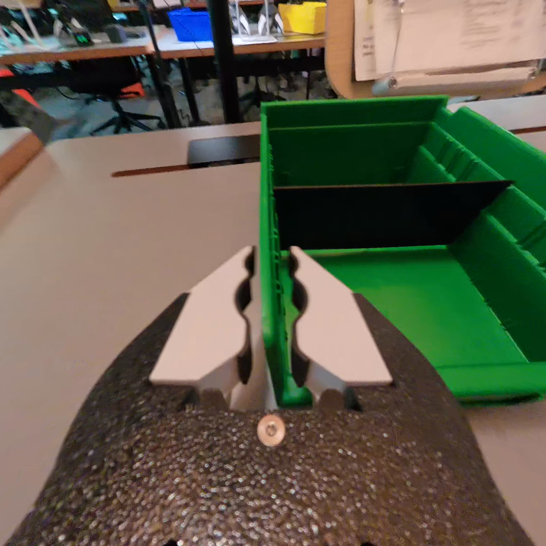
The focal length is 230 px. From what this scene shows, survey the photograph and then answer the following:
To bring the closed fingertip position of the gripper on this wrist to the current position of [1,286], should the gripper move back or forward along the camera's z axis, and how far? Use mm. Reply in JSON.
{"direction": "forward", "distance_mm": 82}

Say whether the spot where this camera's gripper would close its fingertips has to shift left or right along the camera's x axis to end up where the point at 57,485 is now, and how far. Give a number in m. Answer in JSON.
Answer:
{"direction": "left", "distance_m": 0.042}

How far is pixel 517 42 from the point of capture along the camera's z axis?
0.953ft

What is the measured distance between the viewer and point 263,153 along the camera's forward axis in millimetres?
187

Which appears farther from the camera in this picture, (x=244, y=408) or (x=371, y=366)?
(x=244, y=408)

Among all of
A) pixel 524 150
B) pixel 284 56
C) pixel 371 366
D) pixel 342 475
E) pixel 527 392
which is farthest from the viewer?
pixel 284 56

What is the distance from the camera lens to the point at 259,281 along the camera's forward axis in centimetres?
23.3

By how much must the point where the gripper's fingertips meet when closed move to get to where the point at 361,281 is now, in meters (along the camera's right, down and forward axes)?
(0.087, 0.023, 0.073)

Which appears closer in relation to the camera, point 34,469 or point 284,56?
point 34,469

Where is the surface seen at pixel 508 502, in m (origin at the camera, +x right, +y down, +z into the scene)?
(0.135, 0.131, 0.131)

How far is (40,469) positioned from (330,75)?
45.6cm

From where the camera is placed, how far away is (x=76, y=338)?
0.654 ft

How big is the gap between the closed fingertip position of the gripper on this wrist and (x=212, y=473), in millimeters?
122

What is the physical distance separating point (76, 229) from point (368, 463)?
373mm

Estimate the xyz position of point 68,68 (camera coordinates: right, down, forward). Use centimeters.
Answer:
(-109.4, -109.4, 122.7)

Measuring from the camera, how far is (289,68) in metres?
1.309

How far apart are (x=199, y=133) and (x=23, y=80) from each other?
59.32 inches

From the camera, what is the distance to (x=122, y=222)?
11.62 inches

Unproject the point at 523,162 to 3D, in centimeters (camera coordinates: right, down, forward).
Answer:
(19.7, -8.7, 18.0)

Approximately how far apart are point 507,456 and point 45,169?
0.653m

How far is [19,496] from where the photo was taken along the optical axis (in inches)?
5.40

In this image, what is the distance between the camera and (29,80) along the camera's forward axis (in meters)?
1.179

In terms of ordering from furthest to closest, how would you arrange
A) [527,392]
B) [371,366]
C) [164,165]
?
1. [164,165]
2. [527,392]
3. [371,366]

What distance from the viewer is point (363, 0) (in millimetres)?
262

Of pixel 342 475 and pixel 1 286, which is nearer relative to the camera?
pixel 342 475

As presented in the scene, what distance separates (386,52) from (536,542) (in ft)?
1.433

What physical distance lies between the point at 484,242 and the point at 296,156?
218mm
